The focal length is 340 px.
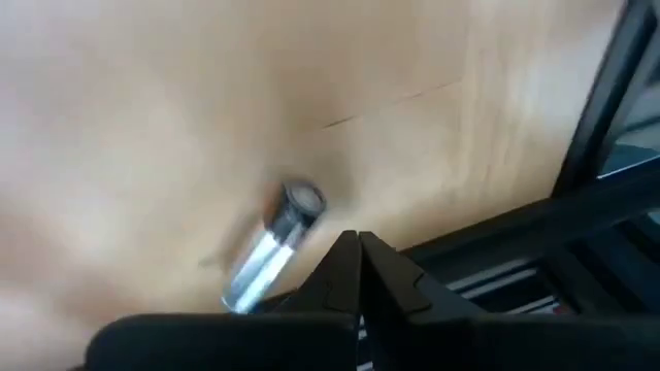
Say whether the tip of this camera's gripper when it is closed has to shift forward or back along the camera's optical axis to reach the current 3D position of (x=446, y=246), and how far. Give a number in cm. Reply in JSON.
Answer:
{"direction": "forward", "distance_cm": 2.7}

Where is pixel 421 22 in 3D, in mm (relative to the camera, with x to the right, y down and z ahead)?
(20, -37, 74)

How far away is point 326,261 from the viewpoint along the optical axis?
0.081m

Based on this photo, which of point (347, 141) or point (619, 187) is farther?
point (619, 187)

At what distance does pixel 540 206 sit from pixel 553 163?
21 millimetres

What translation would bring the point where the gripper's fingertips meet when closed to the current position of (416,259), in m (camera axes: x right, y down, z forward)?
(0.024, 0.009, 0.026)

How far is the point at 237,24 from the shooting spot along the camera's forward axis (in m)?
0.065

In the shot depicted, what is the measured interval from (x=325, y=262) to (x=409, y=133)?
0.044m

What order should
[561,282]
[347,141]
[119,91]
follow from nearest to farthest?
1. [119,91]
2. [347,141]
3. [561,282]

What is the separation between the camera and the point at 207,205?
9.6 centimetres

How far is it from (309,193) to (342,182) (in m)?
0.011

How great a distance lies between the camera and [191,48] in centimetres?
6.6

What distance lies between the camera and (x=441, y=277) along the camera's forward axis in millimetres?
132

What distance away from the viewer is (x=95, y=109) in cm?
7.0

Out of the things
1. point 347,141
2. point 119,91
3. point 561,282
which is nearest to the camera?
point 119,91

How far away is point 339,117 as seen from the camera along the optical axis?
86 millimetres

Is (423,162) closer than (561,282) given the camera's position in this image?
Yes

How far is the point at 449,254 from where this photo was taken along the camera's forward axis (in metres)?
0.135

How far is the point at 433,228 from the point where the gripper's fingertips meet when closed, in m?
0.039

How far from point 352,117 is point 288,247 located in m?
0.044

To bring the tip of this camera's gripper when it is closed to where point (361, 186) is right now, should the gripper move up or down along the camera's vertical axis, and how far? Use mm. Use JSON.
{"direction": "up", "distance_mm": 20}

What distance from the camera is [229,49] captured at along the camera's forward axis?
0.224 ft

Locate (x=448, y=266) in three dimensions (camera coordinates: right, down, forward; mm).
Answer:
(46, 31, 134)

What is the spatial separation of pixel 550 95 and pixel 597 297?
0.245ft

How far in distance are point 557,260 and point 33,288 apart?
7.14 inches

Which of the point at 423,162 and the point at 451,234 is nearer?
the point at 423,162

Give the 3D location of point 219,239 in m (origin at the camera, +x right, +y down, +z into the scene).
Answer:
(-0.037, 0.016, 0.108)
